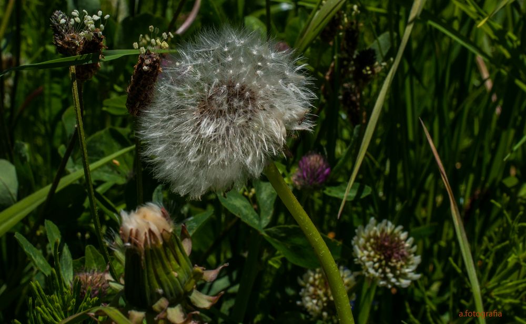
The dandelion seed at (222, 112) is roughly 45 mm across.
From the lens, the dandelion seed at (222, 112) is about 223 mm away.
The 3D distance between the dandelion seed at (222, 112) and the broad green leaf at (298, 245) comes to 63 mm.
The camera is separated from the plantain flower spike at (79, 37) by 233 mm.
